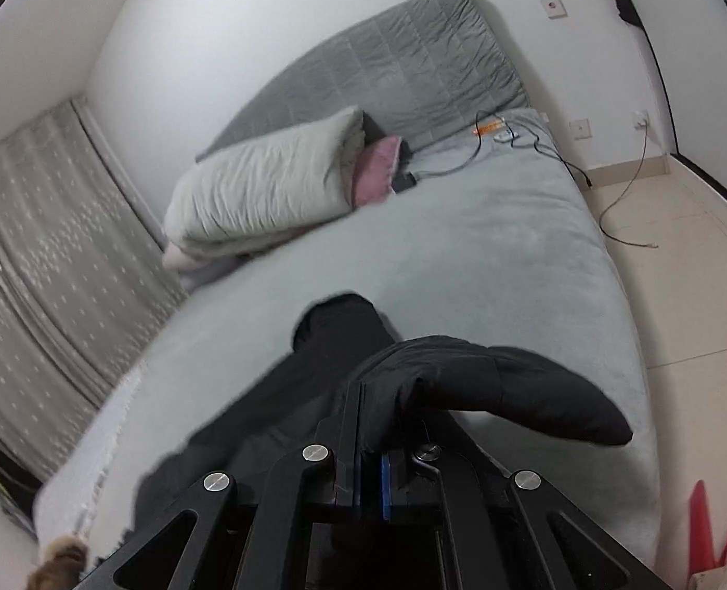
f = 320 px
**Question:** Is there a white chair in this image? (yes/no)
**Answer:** no

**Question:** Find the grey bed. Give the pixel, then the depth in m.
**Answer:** (502,265), 0.409 metres

